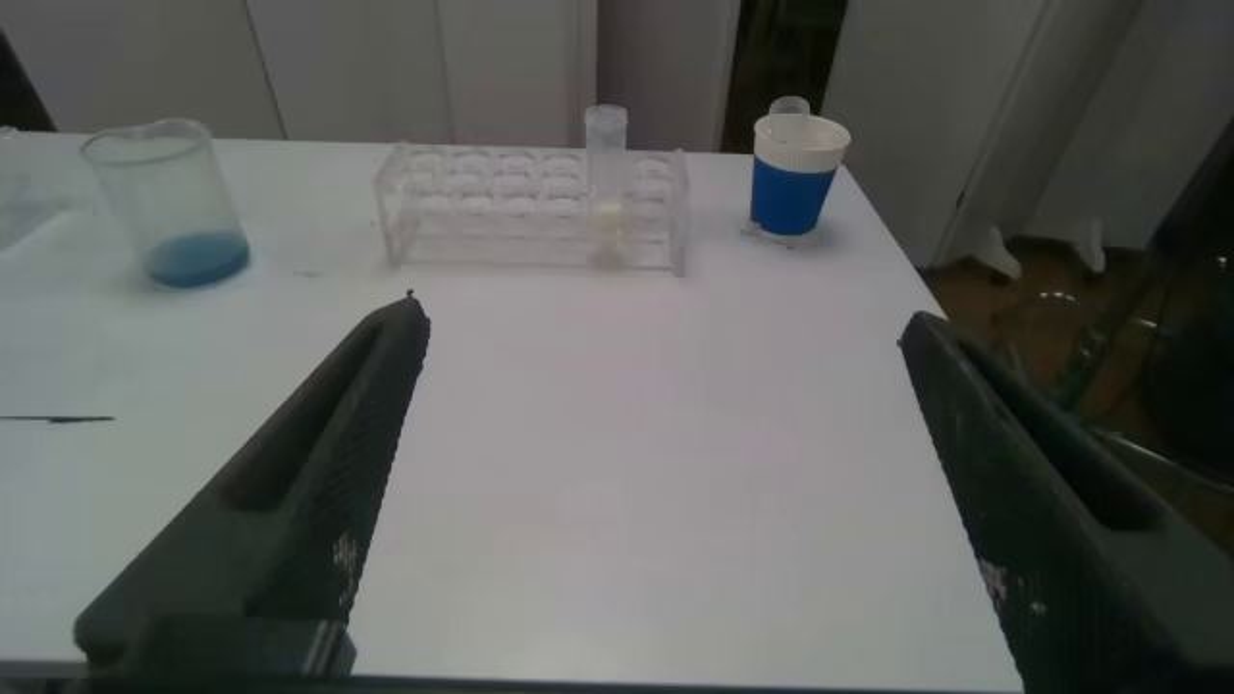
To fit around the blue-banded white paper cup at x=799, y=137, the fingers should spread 7 centimeters.
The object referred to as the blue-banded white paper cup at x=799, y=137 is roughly 10 centimeters long.
